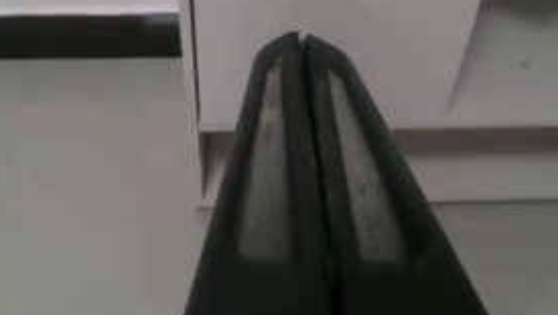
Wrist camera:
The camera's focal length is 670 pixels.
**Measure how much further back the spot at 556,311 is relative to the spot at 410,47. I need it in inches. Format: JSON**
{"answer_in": 5.7}

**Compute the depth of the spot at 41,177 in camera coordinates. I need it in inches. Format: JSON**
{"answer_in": 34.8}

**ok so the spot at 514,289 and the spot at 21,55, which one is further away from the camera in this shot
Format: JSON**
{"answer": "spot at 21,55"}

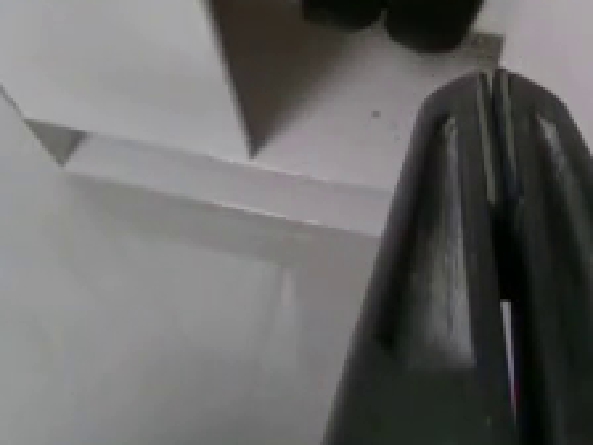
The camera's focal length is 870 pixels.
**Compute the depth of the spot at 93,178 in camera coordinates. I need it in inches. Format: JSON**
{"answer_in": 47.6}

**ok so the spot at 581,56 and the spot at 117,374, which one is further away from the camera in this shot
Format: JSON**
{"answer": "spot at 117,374"}

